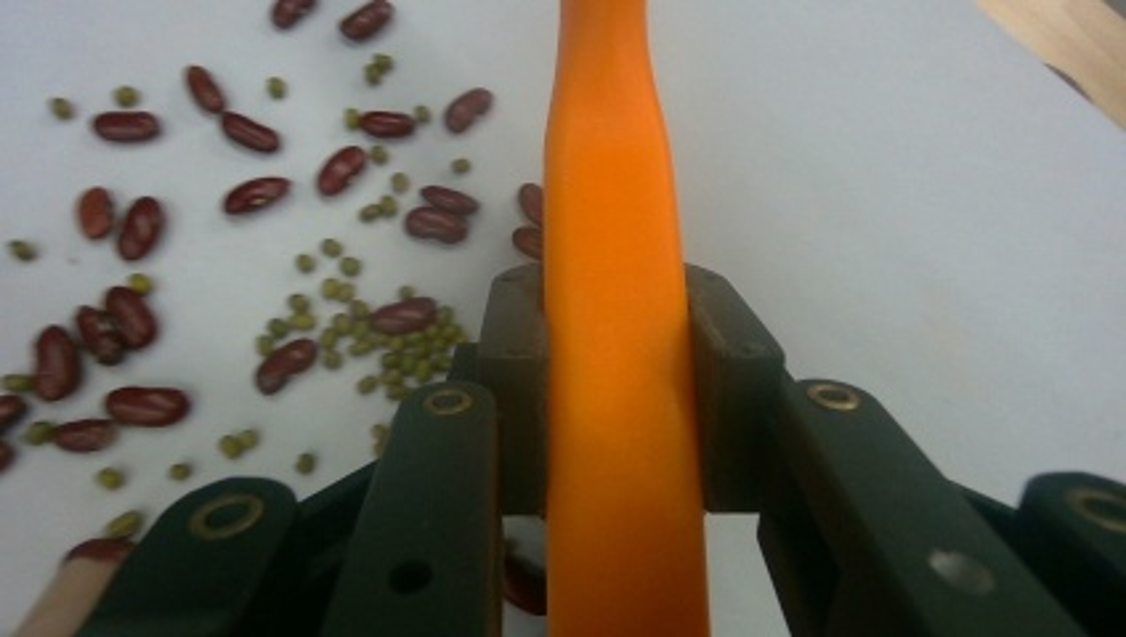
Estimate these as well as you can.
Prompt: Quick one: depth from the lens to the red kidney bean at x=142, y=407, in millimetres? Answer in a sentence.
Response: It's 126 millimeters away.

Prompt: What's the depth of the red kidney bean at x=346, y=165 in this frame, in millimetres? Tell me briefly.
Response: Somewhere near 150 millimeters.

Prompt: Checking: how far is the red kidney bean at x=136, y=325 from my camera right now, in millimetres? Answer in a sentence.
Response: It's 130 millimeters away.

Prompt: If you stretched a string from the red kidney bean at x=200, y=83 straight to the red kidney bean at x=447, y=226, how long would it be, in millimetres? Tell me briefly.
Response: Roughly 75 millimeters.

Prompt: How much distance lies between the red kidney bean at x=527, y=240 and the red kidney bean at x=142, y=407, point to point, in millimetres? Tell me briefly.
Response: About 98 millimeters, straight-line.

